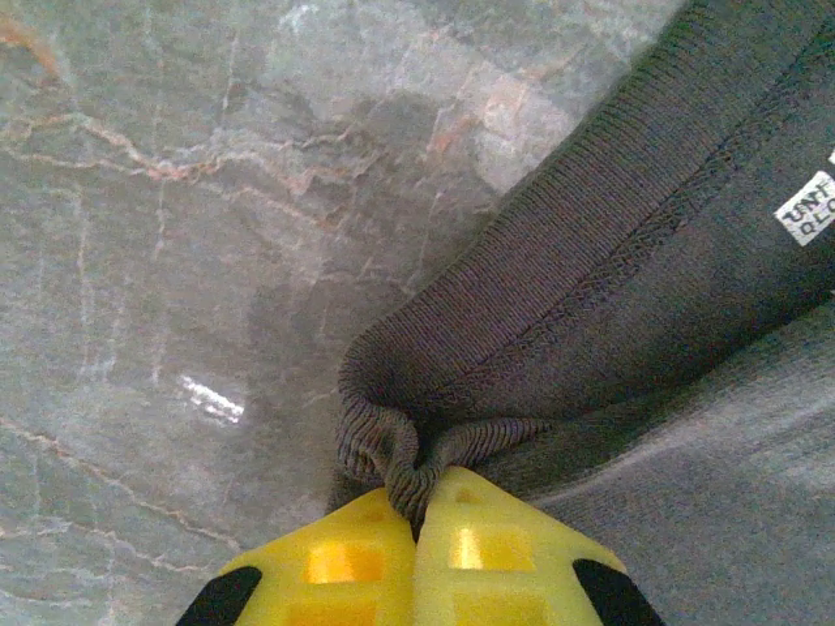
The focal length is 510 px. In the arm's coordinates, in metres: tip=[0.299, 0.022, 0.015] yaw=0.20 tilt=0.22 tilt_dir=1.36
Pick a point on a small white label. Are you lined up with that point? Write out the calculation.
Small white label: at (806, 214)
Where the gripper would land: (415, 489)
Gap right in the image ≈ 0.066 m
Gap up in the image ≈ 0.051 m
Image right, in the arm's axes = (cos(yaw), sin(yaw)) = (cos(0.20), sin(0.20)) = (0.980, 0.199)
Image up, in the arm's axes = (-sin(yaw), cos(yaw)) = (-0.199, 0.980)
Move = gap right × image right + gap up × image up = 0.066 × (0.980, 0.199) + 0.051 × (-0.199, 0.980) = (0.055, 0.063) m
Target = tip + move = (0.299, 0.022) + (0.055, 0.063) = (0.354, 0.085) m
Distance to move = √(0.055² + 0.063²) = 0.084 m
Lined up (within 0.02 m)? 0.084 ≥ 0.02, so no
